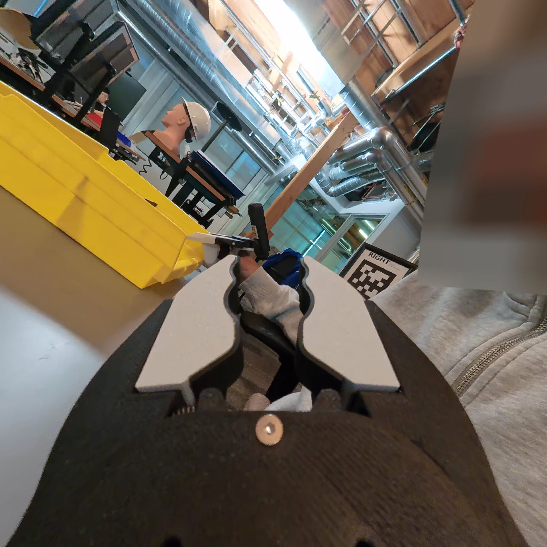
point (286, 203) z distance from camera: 2.9 m
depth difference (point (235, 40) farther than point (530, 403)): 3.7 m
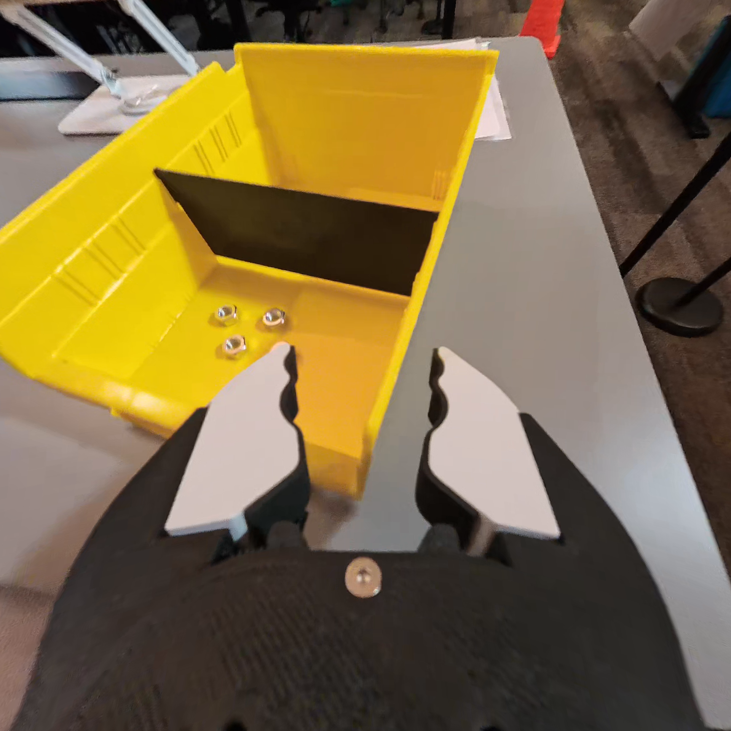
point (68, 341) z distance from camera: 0.2 m
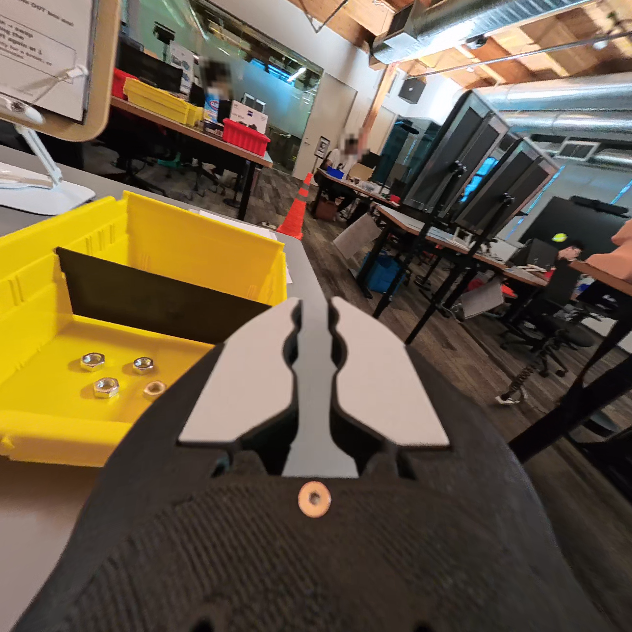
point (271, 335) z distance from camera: 0.1 m
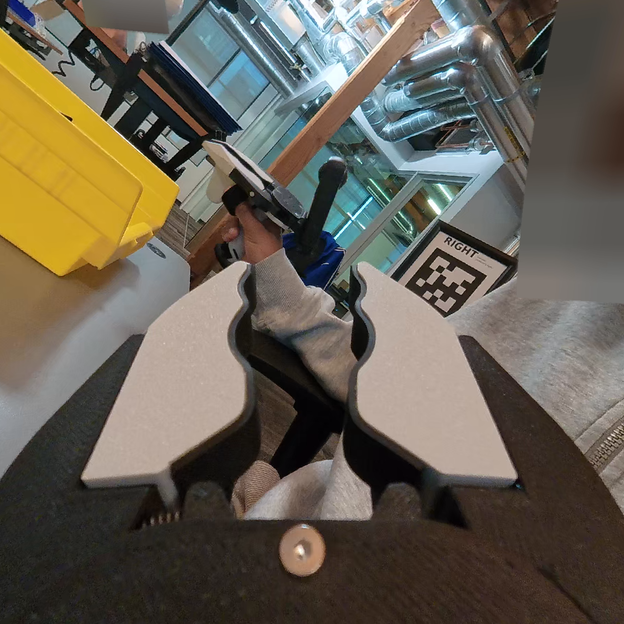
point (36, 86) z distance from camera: 0.4 m
